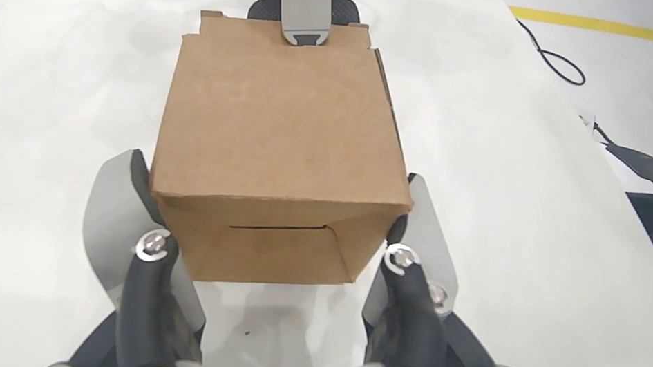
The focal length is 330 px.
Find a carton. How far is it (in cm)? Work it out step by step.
Location: (280, 130)
Opposite edges: (157, 145), (402, 151)
Size in the image = √((402 - 157)² + (151 - 145)²) = 245 px
Real size ≈ 7.9 cm
Distance from the camera = focal length · real size / size in the image = 330 · 7.9 / 245 = 10.6 cm
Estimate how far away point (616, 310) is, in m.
0.175
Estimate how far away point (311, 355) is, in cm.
14.9
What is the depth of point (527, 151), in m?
0.233
